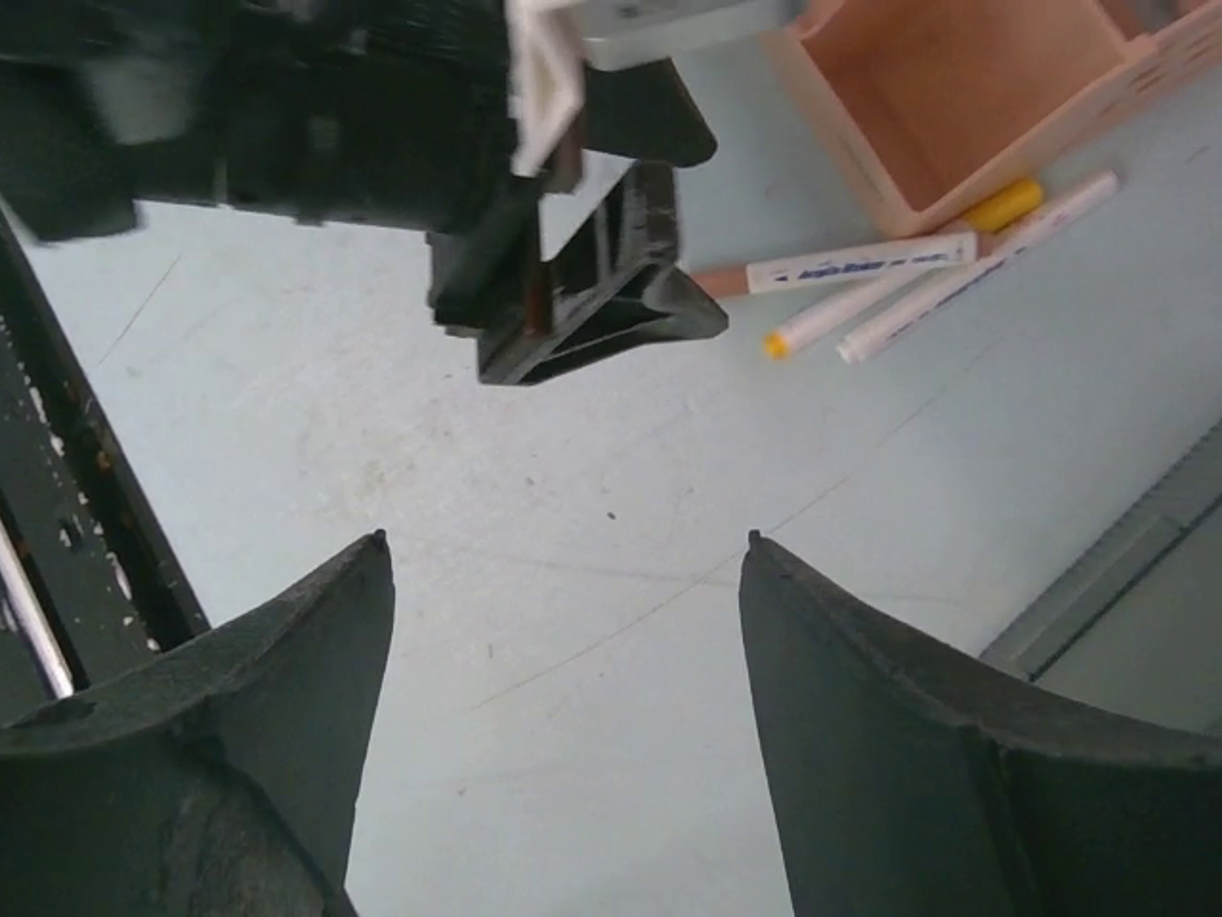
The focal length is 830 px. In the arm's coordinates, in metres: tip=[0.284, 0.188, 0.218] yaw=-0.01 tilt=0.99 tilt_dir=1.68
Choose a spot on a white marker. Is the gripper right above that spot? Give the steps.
White marker: at (1053, 218)
Where the gripper would land: (651, 538)
Offset right in the image ≈ 0.162 m
Offset up in the image ≈ 0.128 m
Image right, in the arm's axes = (cos(yaw), sin(yaw)) = (cos(-0.01), sin(-0.01)) = (1.000, -0.010)
Image up, in the arm's axes = (-sin(yaw), cos(yaw)) = (0.010, 1.000)
Move = offset right × image right + offset up × image up = 0.162 × (1.000, -0.010) + 0.128 × (0.010, 1.000) = (0.163, 0.126) m
Goal = tip + move = (0.284, 0.188) + (0.163, 0.126) = (0.447, 0.314) m
Distance to move = √(0.163² + 0.126²) = 0.206 m
Lined up (within 0.02 m)? 0.206 ≥ 0.02, so no
